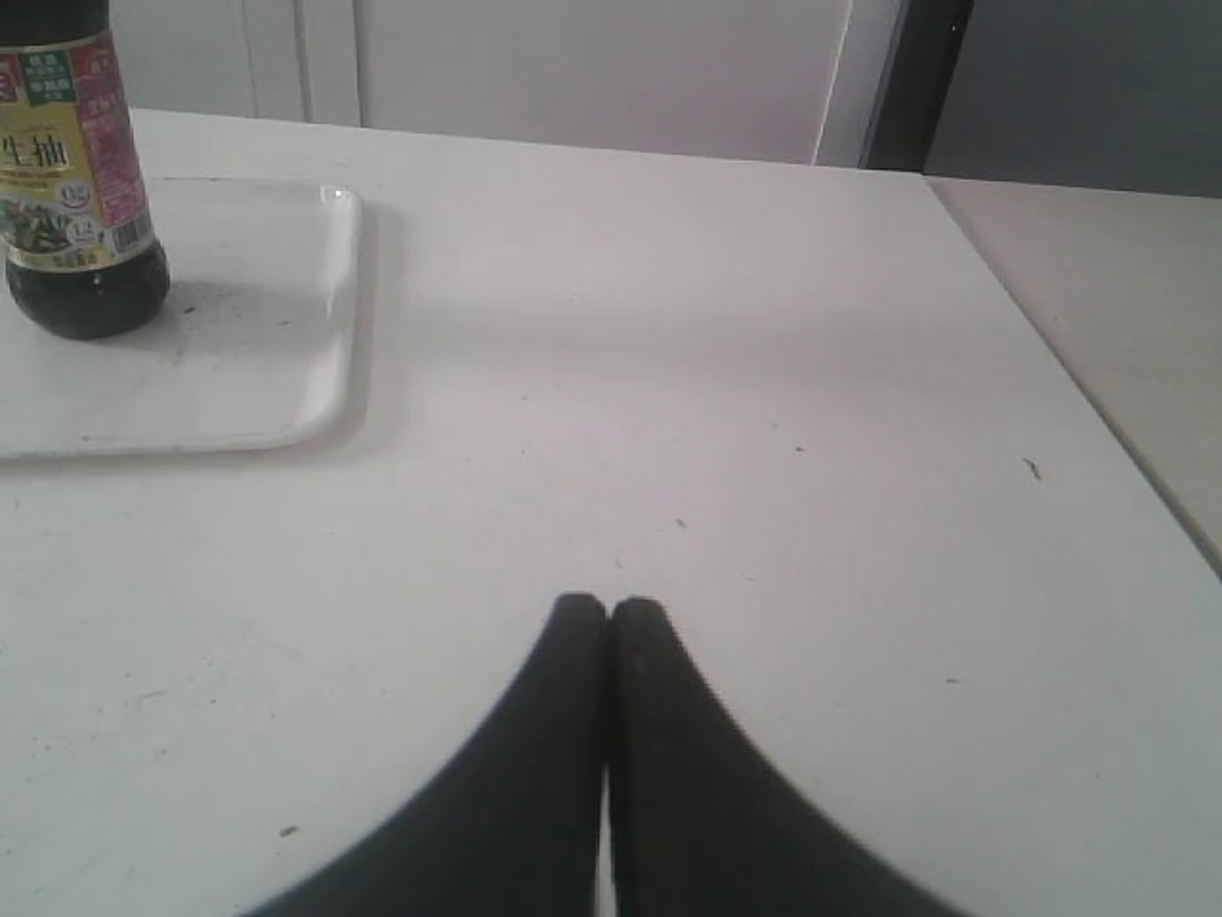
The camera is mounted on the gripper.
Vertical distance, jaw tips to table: 16 centimetres
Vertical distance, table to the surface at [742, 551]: 0 centimetres
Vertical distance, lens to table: 26 centimetres
